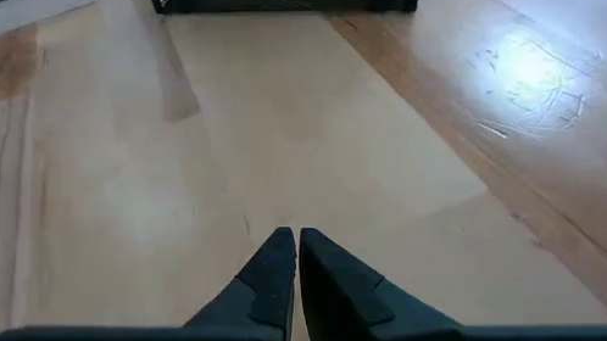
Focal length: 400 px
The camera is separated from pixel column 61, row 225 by 16.6cm.
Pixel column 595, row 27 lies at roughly 21.7cm from the camera.
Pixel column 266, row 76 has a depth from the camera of 21.9cm.
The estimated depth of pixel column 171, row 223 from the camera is 16.2cm.
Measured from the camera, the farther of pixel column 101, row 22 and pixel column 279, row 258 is pixel column 101, row 22.
